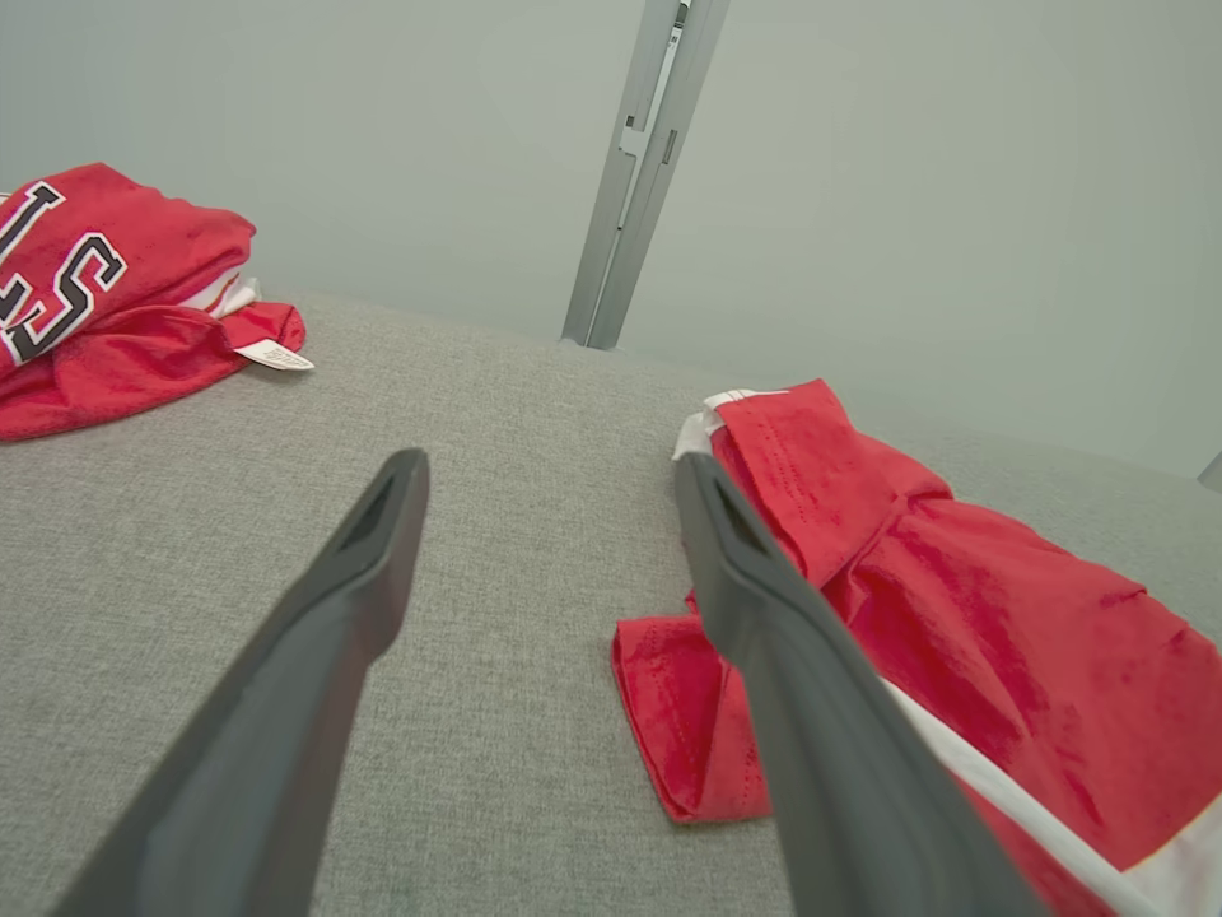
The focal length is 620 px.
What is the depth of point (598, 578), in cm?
25.8
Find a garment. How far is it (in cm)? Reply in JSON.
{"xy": [71, 313], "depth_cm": 26.6}
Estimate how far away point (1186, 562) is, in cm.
38.9
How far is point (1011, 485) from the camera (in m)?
0.419
